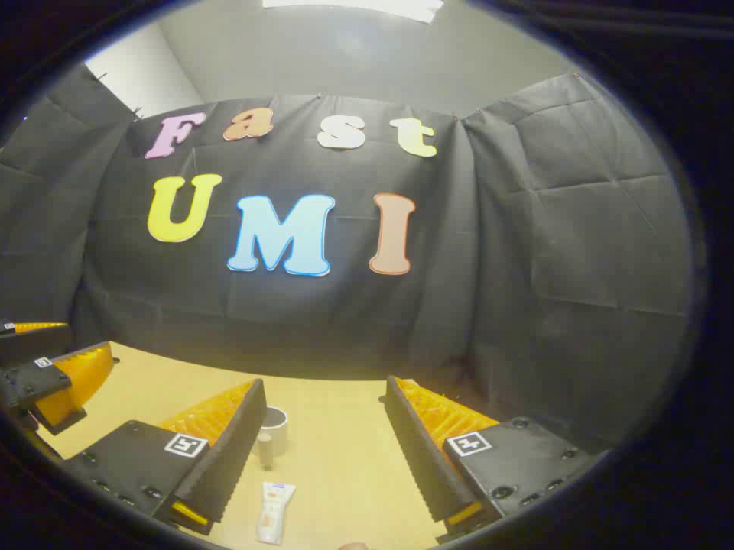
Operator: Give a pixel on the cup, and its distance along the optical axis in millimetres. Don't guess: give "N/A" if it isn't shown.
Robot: x=271, y=431, 288 millimeters
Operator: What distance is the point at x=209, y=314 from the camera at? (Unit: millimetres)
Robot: ~683 millimeters
